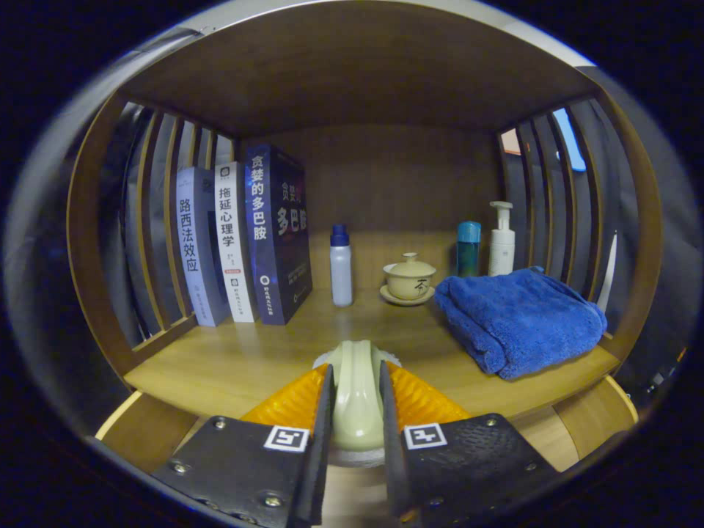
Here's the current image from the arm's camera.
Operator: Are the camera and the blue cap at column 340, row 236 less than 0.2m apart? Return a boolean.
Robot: False
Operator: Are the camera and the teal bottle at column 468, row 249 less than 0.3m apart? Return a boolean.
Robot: False
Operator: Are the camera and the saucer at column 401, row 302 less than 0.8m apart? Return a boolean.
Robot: True
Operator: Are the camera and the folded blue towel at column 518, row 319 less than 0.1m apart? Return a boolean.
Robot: False
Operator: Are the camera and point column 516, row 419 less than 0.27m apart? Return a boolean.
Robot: True
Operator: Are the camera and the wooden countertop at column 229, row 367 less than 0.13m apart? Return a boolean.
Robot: False
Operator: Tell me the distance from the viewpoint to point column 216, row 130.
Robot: 0.313m.
